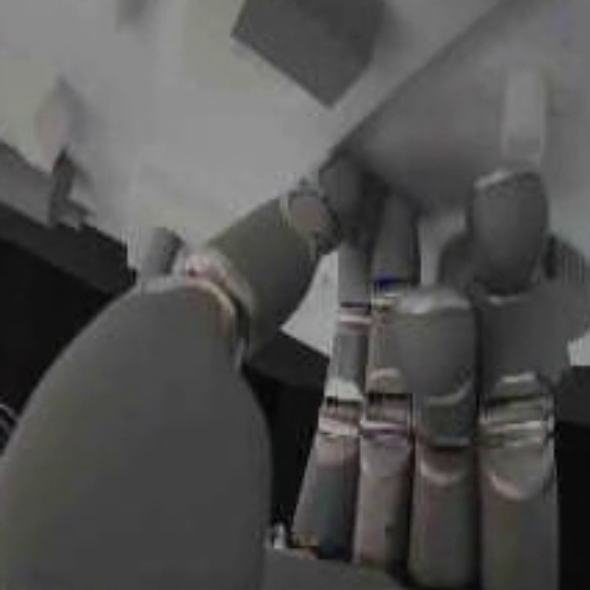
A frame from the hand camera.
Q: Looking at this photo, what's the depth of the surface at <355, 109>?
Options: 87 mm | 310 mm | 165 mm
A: 87 mm
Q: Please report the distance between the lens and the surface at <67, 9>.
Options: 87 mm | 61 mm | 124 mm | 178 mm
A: 87 mm
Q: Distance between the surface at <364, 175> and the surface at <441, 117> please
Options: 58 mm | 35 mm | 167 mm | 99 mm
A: 35 mm
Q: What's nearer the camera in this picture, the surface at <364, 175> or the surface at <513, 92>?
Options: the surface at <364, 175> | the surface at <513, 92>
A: the surface at <513, 92>
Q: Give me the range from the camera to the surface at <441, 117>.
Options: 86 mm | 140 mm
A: 86 mm
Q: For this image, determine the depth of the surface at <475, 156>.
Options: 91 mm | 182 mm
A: 91 mm
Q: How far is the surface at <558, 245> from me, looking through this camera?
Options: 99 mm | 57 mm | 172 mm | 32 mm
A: 99 mm
